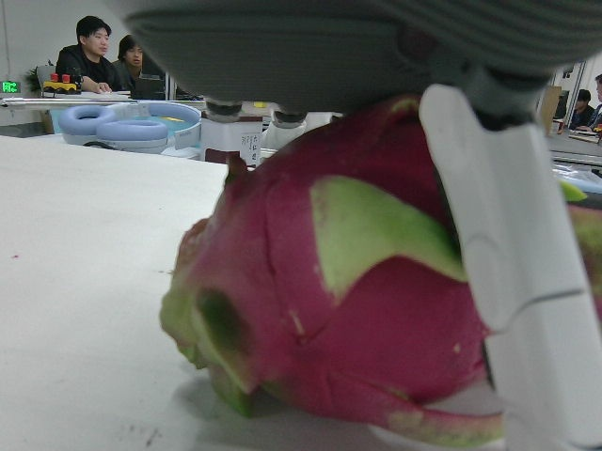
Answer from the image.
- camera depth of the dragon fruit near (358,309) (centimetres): 10
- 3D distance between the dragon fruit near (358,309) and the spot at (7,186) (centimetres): 38
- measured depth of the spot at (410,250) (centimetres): 9
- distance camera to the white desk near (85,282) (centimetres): 22
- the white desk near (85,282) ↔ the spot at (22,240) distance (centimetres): 8
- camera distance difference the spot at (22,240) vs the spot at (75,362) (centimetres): 10
